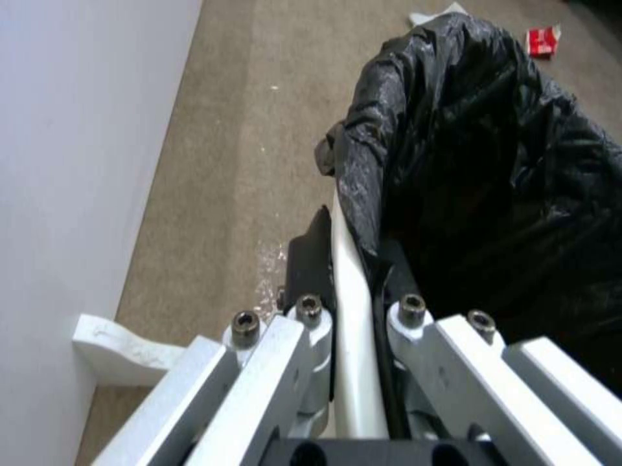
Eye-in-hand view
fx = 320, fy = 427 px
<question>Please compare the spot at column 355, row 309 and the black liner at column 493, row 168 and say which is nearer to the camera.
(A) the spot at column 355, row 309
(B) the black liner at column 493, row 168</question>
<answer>A</answer>
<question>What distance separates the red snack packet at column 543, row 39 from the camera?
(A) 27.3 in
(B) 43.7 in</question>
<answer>B</answer>
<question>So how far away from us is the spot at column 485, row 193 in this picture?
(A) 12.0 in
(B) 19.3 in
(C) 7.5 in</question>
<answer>C</answer>
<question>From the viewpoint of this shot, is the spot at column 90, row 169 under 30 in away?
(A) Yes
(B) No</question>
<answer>A</answer>
